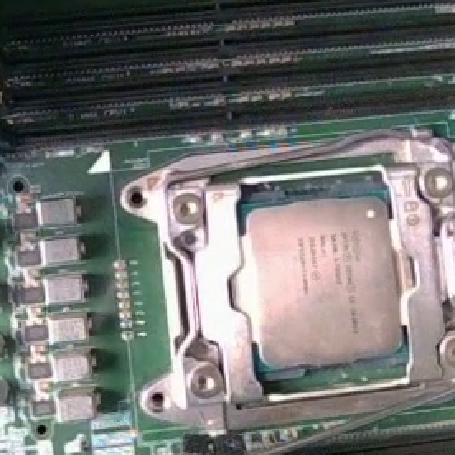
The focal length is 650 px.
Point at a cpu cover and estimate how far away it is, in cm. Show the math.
Pixel: (440, 243)
Opposite edges: (295, 147), (327, 417)
Apparent span = sqrt((327 - 295)^2 + (417 - 147)^2) = 272 px
Real span ≈ 7.4 cm
Distance from the camera = focal length * real span / apparent span = 650 * 7.4 / 272 = 17.7 cm
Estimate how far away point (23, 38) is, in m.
0.179
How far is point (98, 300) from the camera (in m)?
0.179
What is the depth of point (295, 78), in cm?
18.1
